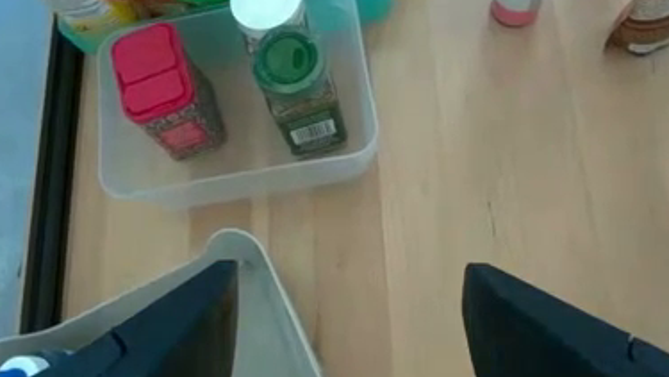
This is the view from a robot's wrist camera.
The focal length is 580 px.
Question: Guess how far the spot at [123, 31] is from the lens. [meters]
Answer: about 0.411 m

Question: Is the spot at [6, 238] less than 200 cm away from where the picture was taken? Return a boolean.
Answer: true

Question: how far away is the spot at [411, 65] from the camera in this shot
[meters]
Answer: about 0.443 m

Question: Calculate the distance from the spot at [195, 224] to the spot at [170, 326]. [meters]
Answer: about 0.359 m

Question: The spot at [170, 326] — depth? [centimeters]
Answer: about 7.5 cm

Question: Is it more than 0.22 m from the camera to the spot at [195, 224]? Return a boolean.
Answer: true

